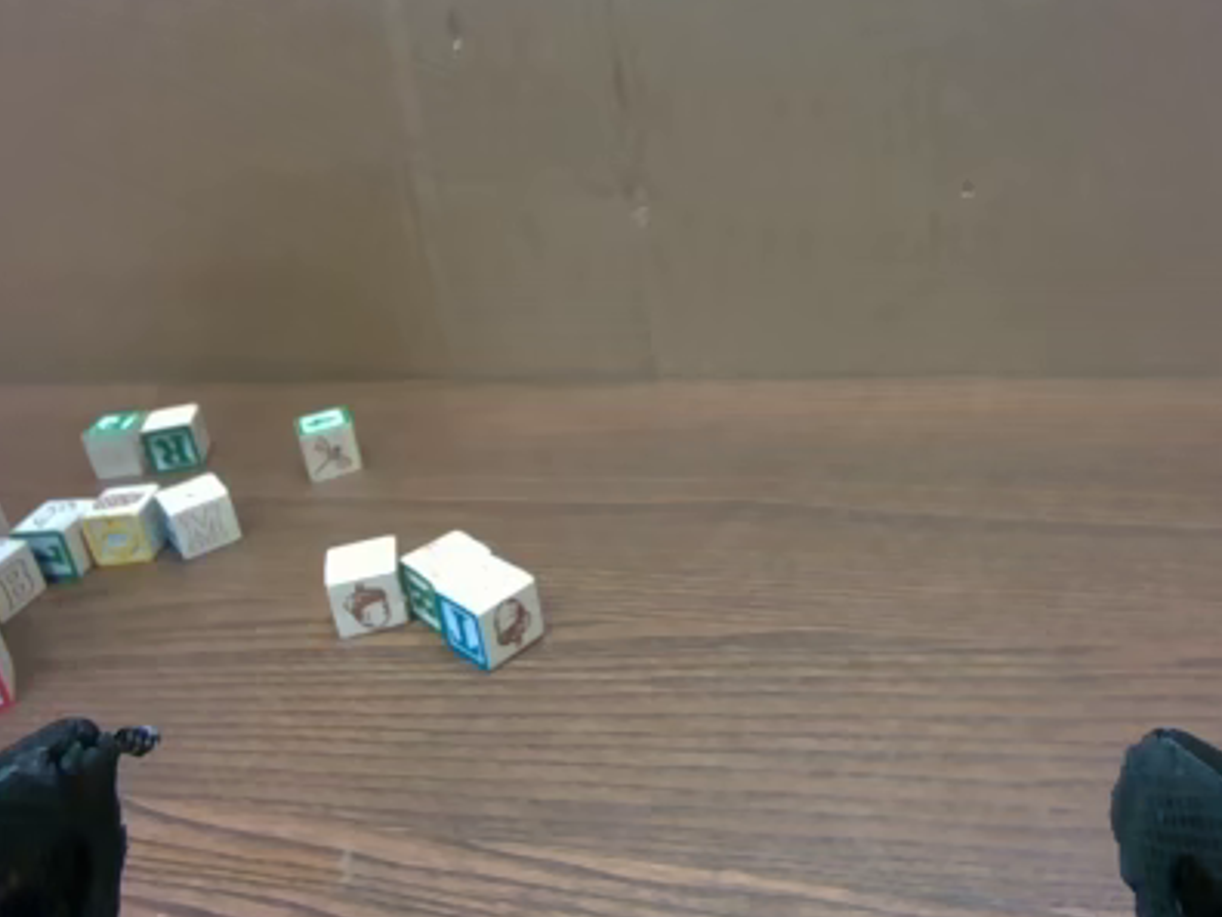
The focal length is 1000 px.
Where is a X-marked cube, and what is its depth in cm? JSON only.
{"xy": [325, 430], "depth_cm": 56.7}
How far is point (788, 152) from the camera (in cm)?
57.8
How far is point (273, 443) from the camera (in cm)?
63.4
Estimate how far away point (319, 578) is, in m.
0.482
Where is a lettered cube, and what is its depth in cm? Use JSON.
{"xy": [50, 526], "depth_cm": 50.1}
